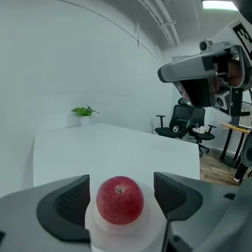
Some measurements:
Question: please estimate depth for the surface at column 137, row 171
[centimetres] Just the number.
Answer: 23.9

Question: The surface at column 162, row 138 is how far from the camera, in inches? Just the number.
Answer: 19.4

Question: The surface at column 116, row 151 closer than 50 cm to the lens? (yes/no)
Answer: Yes.

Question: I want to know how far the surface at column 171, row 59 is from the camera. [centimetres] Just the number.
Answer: 209.0

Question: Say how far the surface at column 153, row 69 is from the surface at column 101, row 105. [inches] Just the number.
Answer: 66.1

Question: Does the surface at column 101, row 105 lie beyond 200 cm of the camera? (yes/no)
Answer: No.

